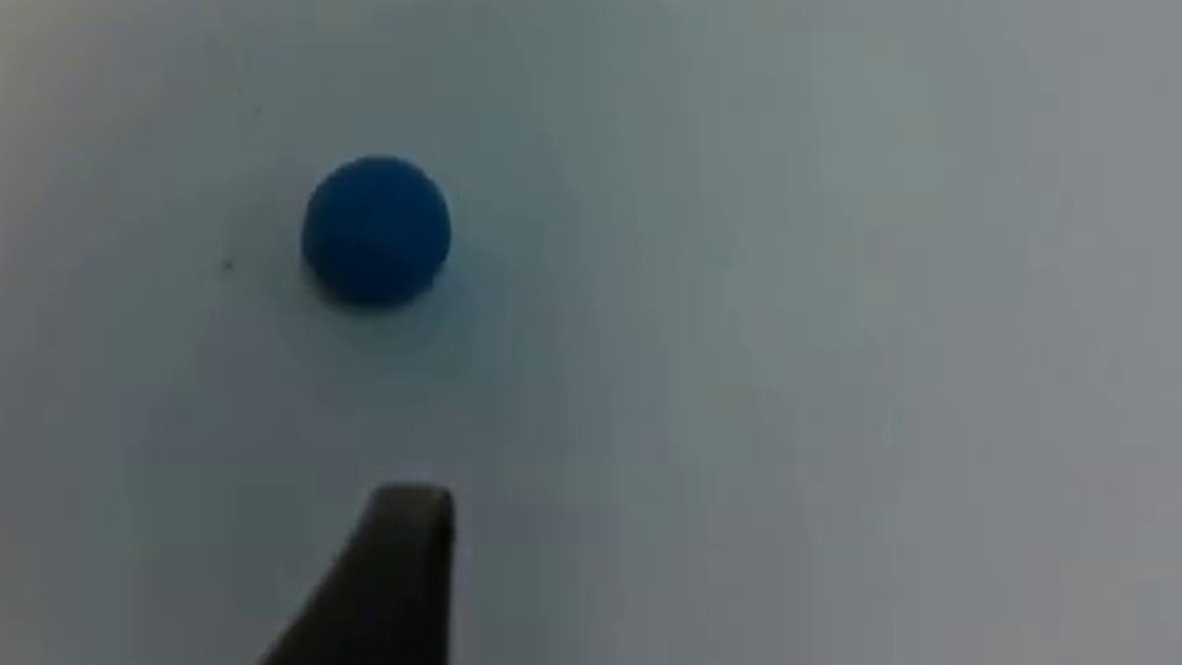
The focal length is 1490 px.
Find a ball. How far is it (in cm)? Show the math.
Pixel: (380, 226)
Endpoints: (376, 157), (376, 309)
Span in pixels = 309 - 157 = 152 px
True span ≈ 4.6 cm
Distance from the camera = focal length × true span / span in pixels = 1490 × 4.6 / 152 = 45.1 cm
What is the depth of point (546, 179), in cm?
48.6
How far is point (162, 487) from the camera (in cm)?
44.1
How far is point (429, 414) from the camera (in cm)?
44.8
